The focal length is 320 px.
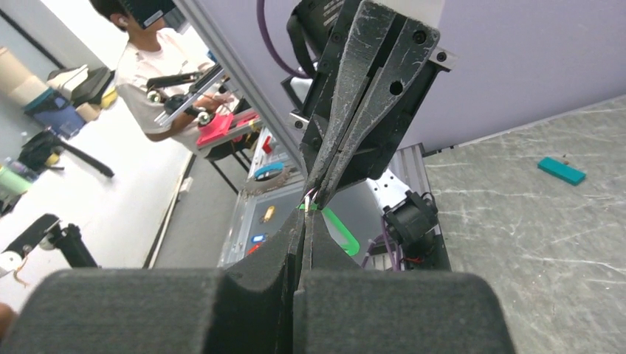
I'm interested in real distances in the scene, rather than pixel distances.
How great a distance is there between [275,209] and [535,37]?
0.73 m

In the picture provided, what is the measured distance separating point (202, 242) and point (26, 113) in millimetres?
1493

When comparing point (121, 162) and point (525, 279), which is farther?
point (121, 162)

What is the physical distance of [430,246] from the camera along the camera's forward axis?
1.996 ft

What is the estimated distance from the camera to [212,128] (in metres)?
1.40

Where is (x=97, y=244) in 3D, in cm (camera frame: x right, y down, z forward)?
(-149.5, 46.7, 214.6)

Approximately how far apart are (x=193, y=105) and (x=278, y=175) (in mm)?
622

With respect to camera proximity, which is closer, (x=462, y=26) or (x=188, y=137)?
(x=462, y=26)

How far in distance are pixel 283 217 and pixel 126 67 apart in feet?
2.98

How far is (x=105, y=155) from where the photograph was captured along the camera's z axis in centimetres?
241.8

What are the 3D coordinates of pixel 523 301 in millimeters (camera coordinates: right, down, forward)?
(323, 199, 502)

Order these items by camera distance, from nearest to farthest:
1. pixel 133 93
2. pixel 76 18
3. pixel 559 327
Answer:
pixel 559 327 < pixel 133 93 < pixel 76 18

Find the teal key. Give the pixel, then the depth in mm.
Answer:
[562,169], 603 mm

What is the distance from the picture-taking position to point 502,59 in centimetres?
65.9

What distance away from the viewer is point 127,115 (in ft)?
8.97

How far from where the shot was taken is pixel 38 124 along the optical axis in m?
2.23

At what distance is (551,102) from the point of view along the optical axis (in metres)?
0.72

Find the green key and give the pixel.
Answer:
(342,232)

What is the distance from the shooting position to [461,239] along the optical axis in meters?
0.62
